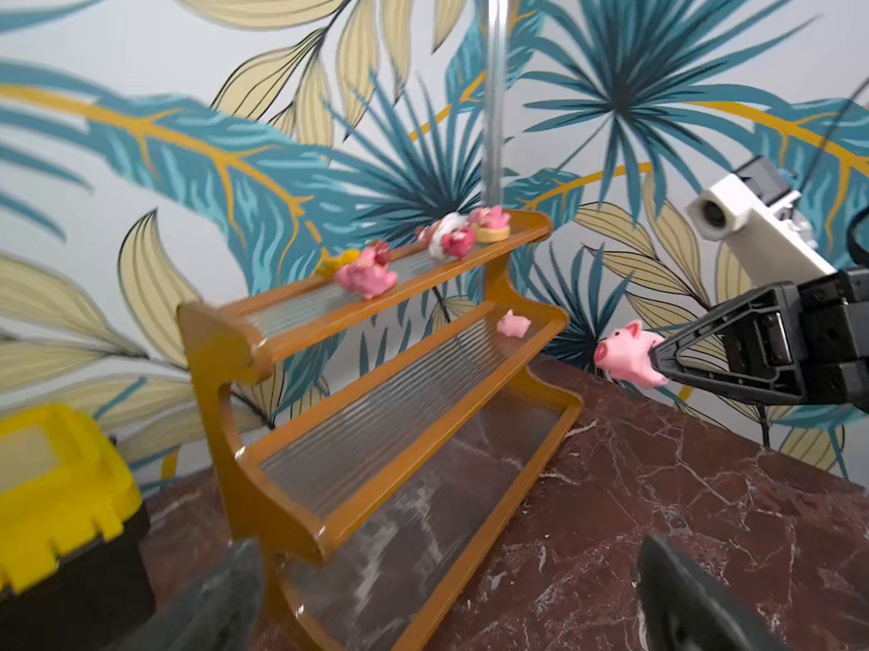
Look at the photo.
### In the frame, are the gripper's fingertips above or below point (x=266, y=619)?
above

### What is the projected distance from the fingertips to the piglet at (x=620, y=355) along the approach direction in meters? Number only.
0.155

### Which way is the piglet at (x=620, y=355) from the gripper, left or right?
right

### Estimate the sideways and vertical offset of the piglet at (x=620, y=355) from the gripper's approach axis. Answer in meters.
right by 0.104, then down by 0.049

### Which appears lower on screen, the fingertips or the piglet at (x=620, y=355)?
the fingertips

